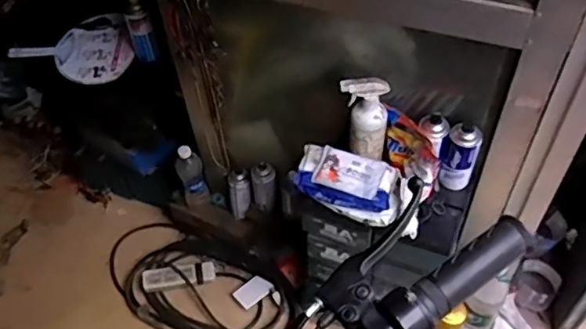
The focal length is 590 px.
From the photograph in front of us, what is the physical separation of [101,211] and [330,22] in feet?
3.48

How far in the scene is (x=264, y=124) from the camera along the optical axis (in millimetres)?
1398

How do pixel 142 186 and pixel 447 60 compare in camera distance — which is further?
pixel 142 186

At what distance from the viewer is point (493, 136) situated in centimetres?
111.3

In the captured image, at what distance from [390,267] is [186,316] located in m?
0.62

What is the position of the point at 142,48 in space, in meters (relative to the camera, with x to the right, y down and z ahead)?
(-0.363, -0.280, 1.415)

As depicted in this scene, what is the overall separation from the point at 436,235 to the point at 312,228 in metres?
0.26

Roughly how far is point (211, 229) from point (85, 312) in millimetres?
408

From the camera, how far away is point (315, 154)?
1.19 m

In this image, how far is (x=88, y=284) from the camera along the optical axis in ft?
5.45

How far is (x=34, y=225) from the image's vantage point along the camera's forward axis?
180.2 cm

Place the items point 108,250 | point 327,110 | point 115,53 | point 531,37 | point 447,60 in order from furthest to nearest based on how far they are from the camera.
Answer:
point 108,250 > point 115,53 > point 327,110 > point 447,60 > point 531,37

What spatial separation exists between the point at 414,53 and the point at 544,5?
244 millimetres

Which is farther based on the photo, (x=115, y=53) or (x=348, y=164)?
(x=115, y=53)

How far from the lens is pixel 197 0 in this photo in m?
1.10

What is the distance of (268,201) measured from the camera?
1502mm

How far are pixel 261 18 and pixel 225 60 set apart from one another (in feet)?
0.51

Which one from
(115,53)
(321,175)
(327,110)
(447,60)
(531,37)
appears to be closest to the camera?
(531,37)

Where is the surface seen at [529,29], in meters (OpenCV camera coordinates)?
(0.368, -0.211, 0.918)

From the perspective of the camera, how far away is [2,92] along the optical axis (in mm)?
2095

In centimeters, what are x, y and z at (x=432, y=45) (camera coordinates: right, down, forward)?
(24.6, -20.9, 103.5)

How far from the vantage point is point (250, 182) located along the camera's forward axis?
1.52 m

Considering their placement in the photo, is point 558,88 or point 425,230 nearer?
point 558,88
